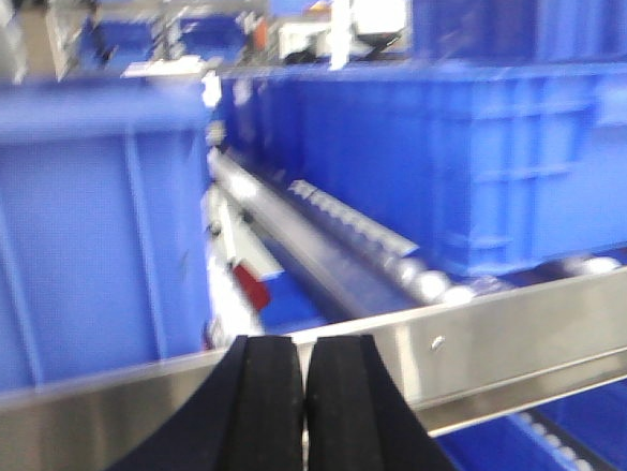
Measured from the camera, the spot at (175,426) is 8.0 cm away.
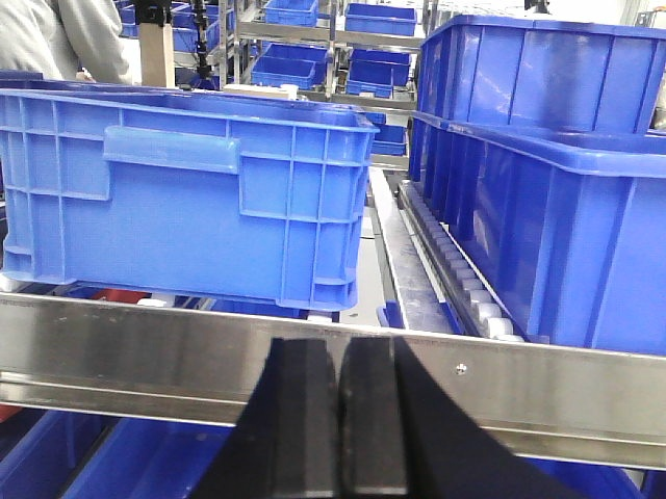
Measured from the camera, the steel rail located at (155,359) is 39.9 cm away.
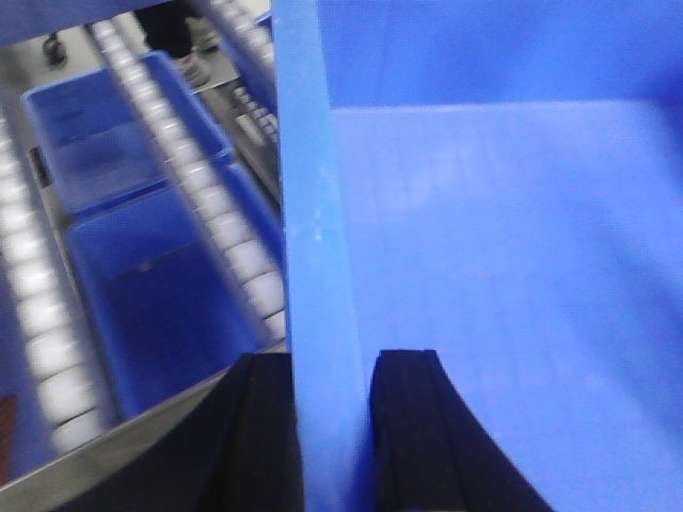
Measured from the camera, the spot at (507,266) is 29.1 cm away.
